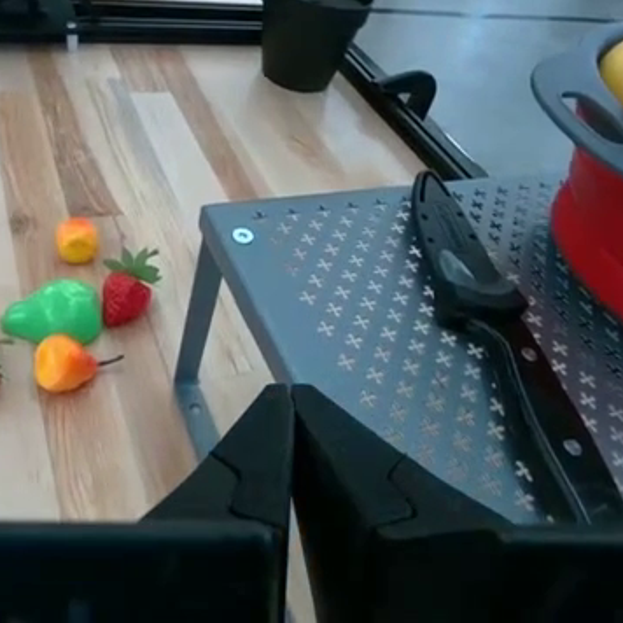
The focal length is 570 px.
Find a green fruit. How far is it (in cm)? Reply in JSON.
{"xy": [58, 310], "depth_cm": 34.6}
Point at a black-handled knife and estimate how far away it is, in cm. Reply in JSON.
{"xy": [478, 300], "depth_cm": 21.9}
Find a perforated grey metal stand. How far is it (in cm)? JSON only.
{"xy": [312, 256], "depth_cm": 24.1}
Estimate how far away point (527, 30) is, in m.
3.604
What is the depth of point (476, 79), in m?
2.957
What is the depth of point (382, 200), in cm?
27.7
